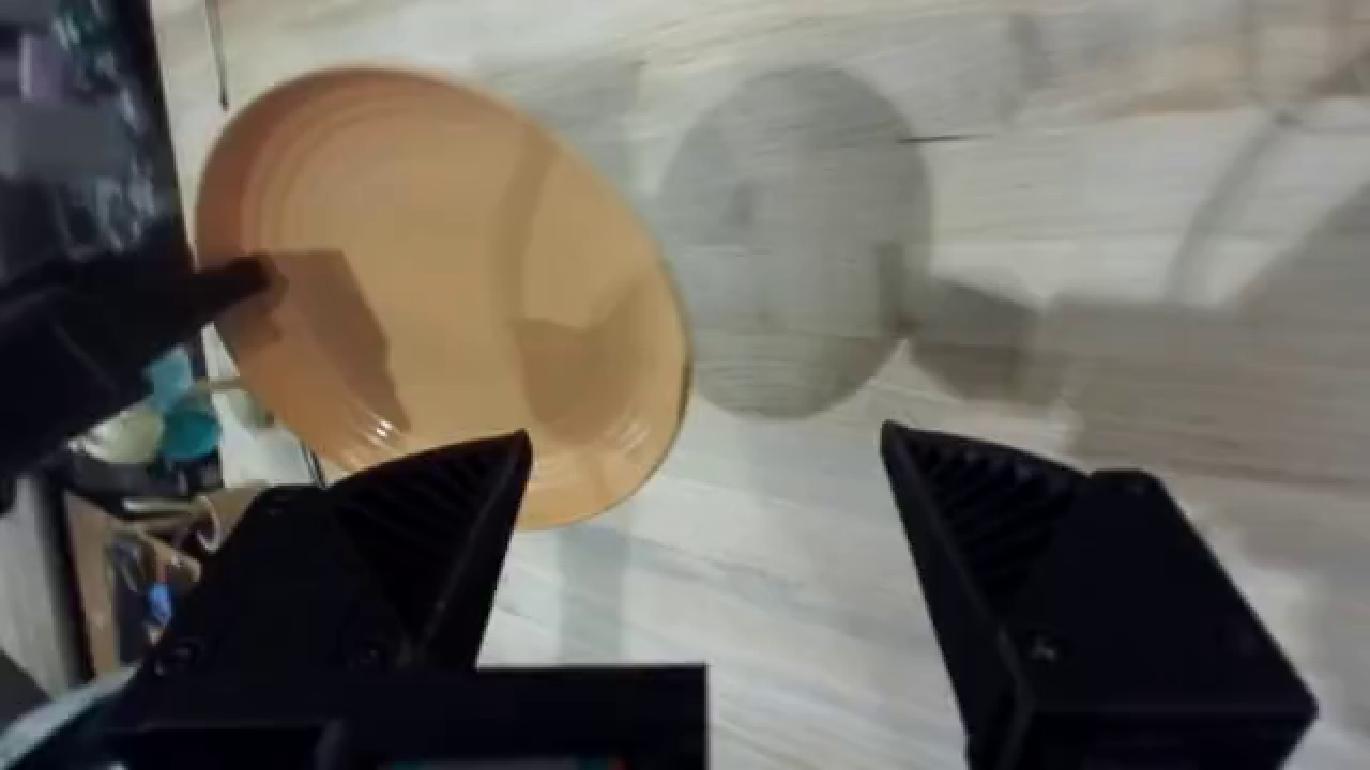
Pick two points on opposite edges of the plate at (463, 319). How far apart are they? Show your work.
Physical size ≈ 17.0 cm
Edge pixels: (195, 209), (687, 371)
Apparent size = √((687 - 195)² + (371 - 209)²) = 518 px
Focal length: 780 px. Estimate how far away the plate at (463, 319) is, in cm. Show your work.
Depth = focal length × physical size / apparent size = 780 × 17.0 / 518 = 25.6 cm
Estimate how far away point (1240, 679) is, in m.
0.111
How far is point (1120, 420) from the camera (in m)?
0.323
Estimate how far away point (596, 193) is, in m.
0.225
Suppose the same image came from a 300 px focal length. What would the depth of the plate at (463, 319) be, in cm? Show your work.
Depth = focal length × physical size / apparent size = 300 × 17.0 / 518 = 9.8 cm
